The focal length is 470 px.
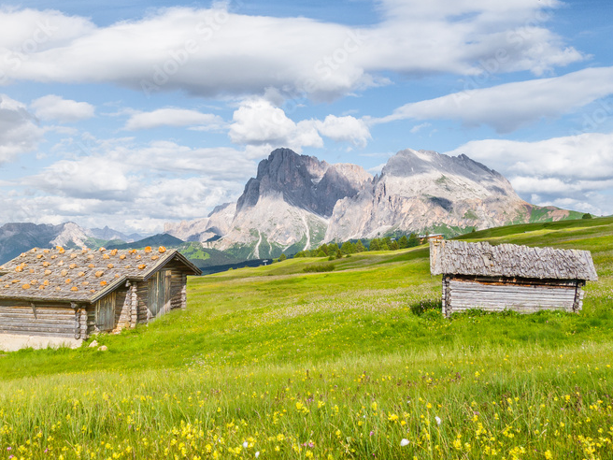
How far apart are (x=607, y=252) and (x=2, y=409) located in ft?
242

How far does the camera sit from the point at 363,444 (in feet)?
16.5

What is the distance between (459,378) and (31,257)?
1555 inches

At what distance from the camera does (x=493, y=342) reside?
922 inches

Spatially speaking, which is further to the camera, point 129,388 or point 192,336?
point 192,336

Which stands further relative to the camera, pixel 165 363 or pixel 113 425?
pixel 165 363

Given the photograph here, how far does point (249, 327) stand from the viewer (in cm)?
3090

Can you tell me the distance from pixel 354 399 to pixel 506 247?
2716 centimetres

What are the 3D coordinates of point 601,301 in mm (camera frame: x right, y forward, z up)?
(17247, 30333, -4301)

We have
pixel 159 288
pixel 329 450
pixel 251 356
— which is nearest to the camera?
pixel 329 450

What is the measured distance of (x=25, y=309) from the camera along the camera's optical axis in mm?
32498

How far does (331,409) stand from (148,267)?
3205cm

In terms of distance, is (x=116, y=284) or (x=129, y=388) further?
(x=116, y=284)

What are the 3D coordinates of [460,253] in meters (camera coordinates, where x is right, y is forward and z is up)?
(9.32, 30.56, -1.53)

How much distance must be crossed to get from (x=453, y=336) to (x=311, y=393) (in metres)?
18.9

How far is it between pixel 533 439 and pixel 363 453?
1644 mm

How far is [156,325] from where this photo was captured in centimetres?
3517

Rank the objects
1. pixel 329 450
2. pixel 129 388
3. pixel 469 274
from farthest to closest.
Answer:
pixel 469 274 → pixel 129 388 → pixel 329 450

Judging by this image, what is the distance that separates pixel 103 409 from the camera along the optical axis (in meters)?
6.79

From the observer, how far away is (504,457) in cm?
391

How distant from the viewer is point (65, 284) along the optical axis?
3238cm

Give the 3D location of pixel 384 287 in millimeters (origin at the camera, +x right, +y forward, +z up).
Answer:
(8874, 56959, -6875)

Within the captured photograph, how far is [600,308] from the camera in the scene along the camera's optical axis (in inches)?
1128
